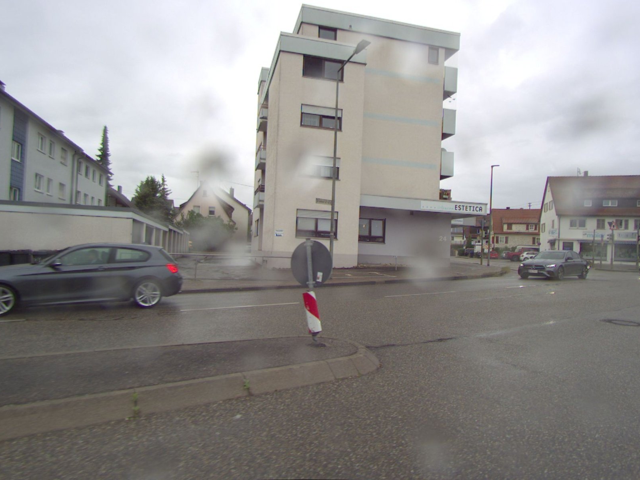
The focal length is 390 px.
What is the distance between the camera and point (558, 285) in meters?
15.0

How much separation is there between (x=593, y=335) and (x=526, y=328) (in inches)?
38.7

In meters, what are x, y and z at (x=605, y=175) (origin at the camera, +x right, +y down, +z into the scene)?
(42.73, -9.30, 60.40)

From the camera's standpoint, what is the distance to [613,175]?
6019 cm

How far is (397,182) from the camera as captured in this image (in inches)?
1014

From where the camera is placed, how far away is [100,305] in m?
8.39

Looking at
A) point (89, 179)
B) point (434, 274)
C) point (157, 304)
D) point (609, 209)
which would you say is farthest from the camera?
point (609, 209)

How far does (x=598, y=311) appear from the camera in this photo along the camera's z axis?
9390mm

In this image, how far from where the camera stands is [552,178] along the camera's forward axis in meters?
62.2

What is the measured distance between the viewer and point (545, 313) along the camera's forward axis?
28.9 feet

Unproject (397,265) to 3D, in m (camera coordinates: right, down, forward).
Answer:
(4.45, 1.39, 22.89)

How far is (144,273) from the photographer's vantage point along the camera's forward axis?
8.68 metres

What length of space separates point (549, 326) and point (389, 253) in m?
18.0

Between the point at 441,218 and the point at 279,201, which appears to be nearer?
the point at 279,201

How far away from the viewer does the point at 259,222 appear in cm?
2916

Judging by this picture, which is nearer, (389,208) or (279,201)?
(279,201)

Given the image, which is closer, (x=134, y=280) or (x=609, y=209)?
(x=134, y=280)

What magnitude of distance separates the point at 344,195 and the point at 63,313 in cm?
1702

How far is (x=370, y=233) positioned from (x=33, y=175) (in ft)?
73.8

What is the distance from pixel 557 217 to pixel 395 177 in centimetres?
4362

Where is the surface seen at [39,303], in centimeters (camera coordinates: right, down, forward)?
(-561, 122, 771)

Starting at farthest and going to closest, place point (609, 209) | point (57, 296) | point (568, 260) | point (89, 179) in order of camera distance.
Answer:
point (609, 209)
point (89, 179)
point (568, 260)
point (57, 296)

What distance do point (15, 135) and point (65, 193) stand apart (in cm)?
841
